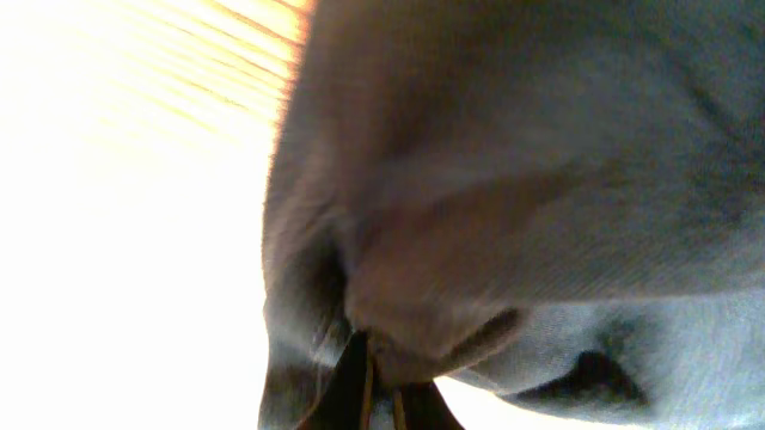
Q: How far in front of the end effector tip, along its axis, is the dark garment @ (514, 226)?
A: The fingertips would draw even with the dark garment @ (514, 226) after a forward move of 0.8 cm.
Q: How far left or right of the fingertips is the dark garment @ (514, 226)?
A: Taken left-right from the claw, the dark garment @ (514, 226) is located 3.1 cm right.
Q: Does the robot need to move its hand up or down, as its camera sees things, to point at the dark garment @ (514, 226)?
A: Judging by the wrist camera, the tool tip reaches alignment with the dark garment @ (514, 226) by moving up.
